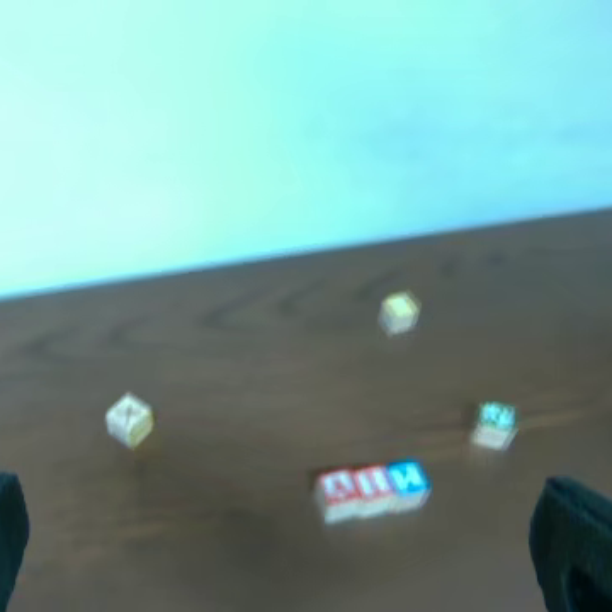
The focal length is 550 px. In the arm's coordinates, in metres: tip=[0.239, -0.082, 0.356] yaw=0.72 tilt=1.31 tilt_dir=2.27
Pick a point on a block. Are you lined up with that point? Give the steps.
Block: at (128, 417)
Where the gripper would land if lowered vertically: below the picture
Error right in the picture ≈ -0.110 m
Error up in the picture ≈ 0.263 m
Picture right, in the arm's axes = (cos(yaw), sin(yaw)) = (cos(0.72), sin(0.72)) = (0.752, 0.659)
Picture up, in the arm's axes = (-sin(yaw), cos(yaw)) = (-0.659, 0.752)
Move = error right × picture right + error up × picture up = -0.110 × (0.752, 0.659) + 0.263 × (-0.659, 0.752) = (-0.256, 0.125) m
Goal = tip + move = (0.239, -0.082) + (-0.256, 0.125) = (-0.017, 0.043) m
Length of the move = √((-0.256)² + 0.125²) = 0.285 m
Lined up (within 0.02 m)? 0.285 ≥ 0.02, so no
